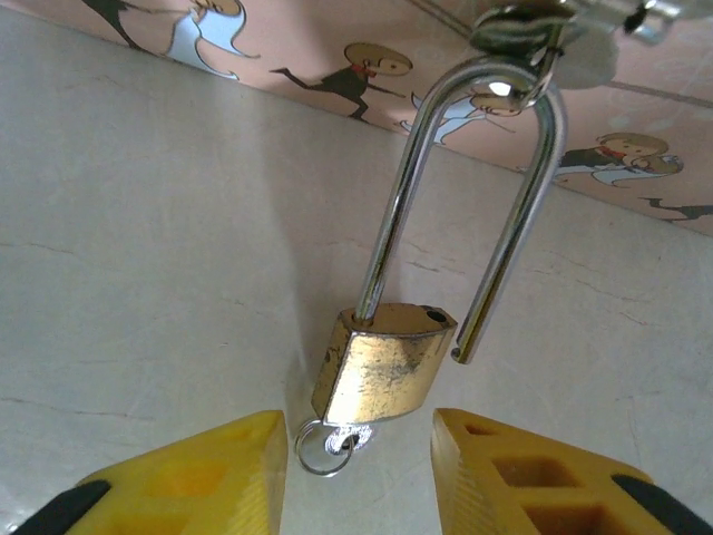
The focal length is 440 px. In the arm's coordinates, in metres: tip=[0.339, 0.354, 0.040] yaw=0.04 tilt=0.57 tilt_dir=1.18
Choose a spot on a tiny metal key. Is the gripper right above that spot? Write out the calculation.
Tiny metal key: pixel (340, 437)
Going straight down, the gripper lands at: (352, 427)
Error right in the image ≈ 0.001 m
Error up in the image ≈ -0.007 m
Image right, in the arm's axes = (cos(yaw), sin(yaw)) = (cos(0.04), sin(0.04)) = (0.999, 0.040)
Image up, in the arm's axes = (-sin(yaw), cos(yaw)) = (-0.040, 0.999)
Move = error right × image right + error up × image up = 0.001 × (0.999, 0.040) + (-0.007) × (-0.040, 0.999) = (0.001, -0.007) m
New position = tip + move = (0.339, 0.354) + (0.001, -0.007) = (0.340, 0.347) m
Distance to move = √(0.001² + (-0.007)²) = 0.007 m
Lined up (within 0.02 m)? 0.007 < 0.02, so yes
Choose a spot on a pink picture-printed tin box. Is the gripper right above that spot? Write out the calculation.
Pink picture-printed tin box: pixel (334, 45)
Going straight down, the gripper lands at: (352, 427)
Error right in the image ≈ -0.007 m
Error up in the image ≈ 0.076 m
Image right, in the arm's axes = (cos(yaw), sin(yaw)) = (cos(0.04), sin(0.04)) = (0.999, 0.040)
Image up, in the arm's axes = (-sin(yaw), cos(yaw)) = (-0.040, 0.999)
Move = error right × image right + error up × image up = -0.007 × (0.999, 0.040) + 0.076 × (-0.040, 0.999) = (-0.010, 0.076) m
New position = tip + move = (0.339, 0.354) + (-0.010, 0.076) = (0.329, 0.430) m
Distance to move = √((-0.010)² + 0.076²) = 0.077 m
Lined up (within 0.02 m)? 0.077 ≥ 0.02, so no
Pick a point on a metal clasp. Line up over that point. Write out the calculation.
Metal clasp: pixel (524, 22)
Going straight down, the gripper lands at: (352, 427)
Error right in the image ≈ 0.014 m
Error up in the image ≈ 0.068 m
Image right, in the arm's axes = (cos(yaw), sin(yaw)) = (cos(0.04), sin(0.04)) = (0.999, 0.040)
Image up, in the arm's axes = (-sin(yaw), cos(yaw)) = (-0.040, 0.999)
Move = error right × image right + error up × image up = 0.014 × (0.999, 0.040) + 0.068 × (-0.040, 0.999) = (0.011, 0.068) m
New position = tip + move = (0.339, 0.354) + (0.011, 0.068) = (0.350, 0.422) m
Distance to move = √(0.011² + 0.068²) = 0.069 m
Already lined up (within 0.02 m)? 0.069 ≥ 0.02, so no
